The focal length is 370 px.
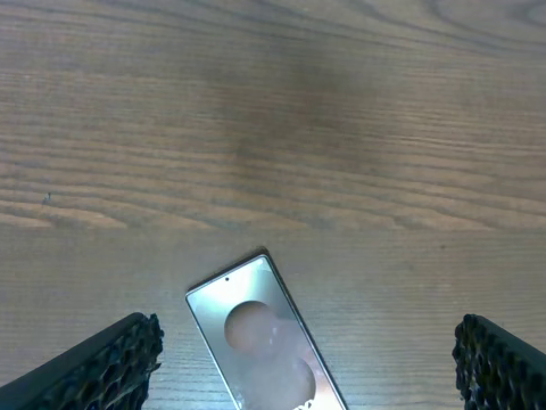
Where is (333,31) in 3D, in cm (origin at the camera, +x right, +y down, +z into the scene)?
(6.3, -17.7, 37.2)

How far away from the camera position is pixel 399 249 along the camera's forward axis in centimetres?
33.7

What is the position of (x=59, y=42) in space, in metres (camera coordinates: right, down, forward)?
(-0.194, -0.149, 0.357)

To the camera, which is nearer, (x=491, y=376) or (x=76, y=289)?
(x=491, y=376)

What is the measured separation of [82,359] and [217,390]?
10.51 inches

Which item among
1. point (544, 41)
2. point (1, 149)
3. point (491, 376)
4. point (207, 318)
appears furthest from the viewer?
point (544, 41)

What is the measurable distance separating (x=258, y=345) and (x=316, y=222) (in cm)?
11.8

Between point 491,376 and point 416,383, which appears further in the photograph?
point 416,383

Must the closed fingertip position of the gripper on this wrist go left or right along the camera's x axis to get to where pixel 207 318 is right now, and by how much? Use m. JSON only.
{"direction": "left", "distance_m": 0.062}

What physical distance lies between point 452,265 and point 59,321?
345mm

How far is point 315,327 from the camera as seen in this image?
1.056ft

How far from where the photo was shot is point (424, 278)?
1.092 feet

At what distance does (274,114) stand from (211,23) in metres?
0.111

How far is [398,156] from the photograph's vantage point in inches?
13.87

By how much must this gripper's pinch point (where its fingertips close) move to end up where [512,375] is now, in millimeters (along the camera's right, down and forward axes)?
(41, 2, -23)

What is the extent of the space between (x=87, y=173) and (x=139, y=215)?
0.059 metres

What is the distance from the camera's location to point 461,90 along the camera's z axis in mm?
368

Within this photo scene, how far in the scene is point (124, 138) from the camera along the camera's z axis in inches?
13.53

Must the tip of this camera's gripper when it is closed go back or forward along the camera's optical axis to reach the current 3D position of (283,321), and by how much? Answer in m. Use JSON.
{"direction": "forward", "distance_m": 0.226}

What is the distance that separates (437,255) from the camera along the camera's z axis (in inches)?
13.27

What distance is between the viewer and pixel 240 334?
1.045 ft

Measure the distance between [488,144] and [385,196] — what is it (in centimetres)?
12.8

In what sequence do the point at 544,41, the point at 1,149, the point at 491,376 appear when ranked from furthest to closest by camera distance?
the point at 544,41, the point at 1,149, the point at 491,376

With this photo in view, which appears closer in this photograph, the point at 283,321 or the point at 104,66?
the point at 283,321

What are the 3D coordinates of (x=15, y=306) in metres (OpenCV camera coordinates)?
(-0.206, 0.082, 0.316)

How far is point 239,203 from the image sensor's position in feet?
1.109

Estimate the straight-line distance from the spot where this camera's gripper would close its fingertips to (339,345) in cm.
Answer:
24.8
